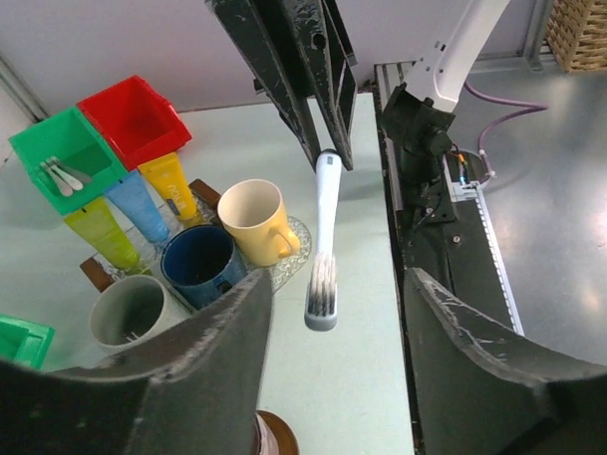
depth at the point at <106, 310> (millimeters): 520
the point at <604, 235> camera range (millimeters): 546
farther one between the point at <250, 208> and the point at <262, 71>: point at <250, 208>
